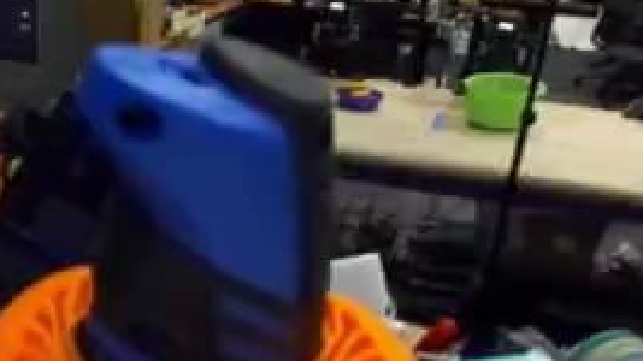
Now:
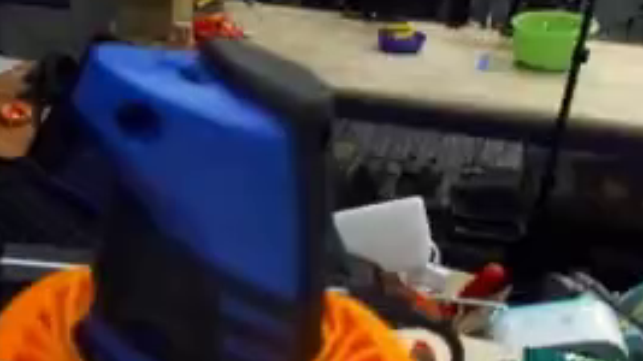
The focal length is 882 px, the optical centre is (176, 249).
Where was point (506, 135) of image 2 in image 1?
[460, 192]
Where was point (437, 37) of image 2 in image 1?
[393, 95]
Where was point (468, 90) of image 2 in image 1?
[423, 147]
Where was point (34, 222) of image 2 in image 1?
[4, 273]
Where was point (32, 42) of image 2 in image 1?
[0, 94]
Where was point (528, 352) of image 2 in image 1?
out of view
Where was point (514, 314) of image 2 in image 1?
out of view
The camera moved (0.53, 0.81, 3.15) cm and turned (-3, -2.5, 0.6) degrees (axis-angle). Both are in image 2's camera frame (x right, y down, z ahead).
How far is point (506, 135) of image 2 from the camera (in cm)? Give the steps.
Match in image 1: (460, 192)
Lens distortion: small
Corrected for the turn = (460, 192) rotated by (3, 2.5, -0.6) degrees = (504, 141)
Shift in y = 141 - 135 = 6 px, too small to triangulate
Estimated depth ≈ 193.7 cm
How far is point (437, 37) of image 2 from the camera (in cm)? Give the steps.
Match in image 1: (393, 95)
Lens distortion: small
Corrected for the turn = (393, 95) rotated by (3, 2.5, -0.6) degrees = (435, 42)
Shift in y = 42 - 37 = 5 px, too small to triangulate
Estimated depth ≈ 260.7 cm
